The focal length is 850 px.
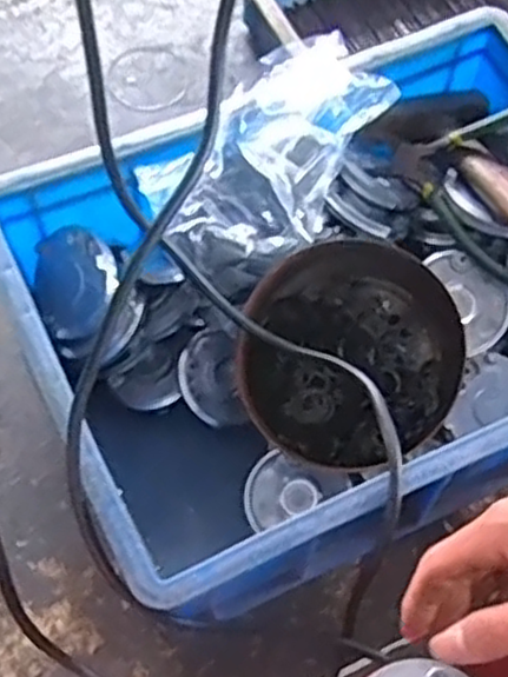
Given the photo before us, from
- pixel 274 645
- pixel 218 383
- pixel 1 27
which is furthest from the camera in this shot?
pixel 1 27

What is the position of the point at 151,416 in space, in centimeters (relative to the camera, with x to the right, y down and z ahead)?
(-7.4, 5.8, 62.4)

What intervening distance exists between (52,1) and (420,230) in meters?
0.435

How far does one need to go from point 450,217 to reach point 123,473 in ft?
0.964

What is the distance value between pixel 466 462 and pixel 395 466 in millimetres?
44

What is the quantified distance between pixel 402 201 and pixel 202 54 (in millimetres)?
292

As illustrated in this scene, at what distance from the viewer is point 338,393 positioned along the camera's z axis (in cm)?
57.6

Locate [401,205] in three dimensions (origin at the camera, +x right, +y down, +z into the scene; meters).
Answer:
(0.108, -0.095, 0.640)

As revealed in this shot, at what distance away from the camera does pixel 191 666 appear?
1.850 ft

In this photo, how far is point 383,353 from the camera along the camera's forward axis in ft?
1.940

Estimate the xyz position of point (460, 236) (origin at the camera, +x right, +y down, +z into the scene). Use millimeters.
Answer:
(145, -70, 609)

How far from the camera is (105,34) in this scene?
2.755 ft

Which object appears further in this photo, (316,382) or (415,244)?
(415,244)

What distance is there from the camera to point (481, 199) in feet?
1.983

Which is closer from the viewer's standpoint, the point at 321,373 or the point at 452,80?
the point at 321,373

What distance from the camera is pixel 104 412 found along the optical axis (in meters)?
0.622

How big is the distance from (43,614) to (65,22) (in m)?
0.545

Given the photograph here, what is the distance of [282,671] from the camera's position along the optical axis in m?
0.565

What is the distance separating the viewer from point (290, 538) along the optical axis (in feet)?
1.500

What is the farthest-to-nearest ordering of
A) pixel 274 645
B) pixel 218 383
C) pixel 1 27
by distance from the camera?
pixel 1 27
pixel 218 383
pixel 274 645

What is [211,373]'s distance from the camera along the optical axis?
0.623 metres

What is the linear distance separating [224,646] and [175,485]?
11.8 centimetres

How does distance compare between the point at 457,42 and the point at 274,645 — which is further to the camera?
the point at 457,42
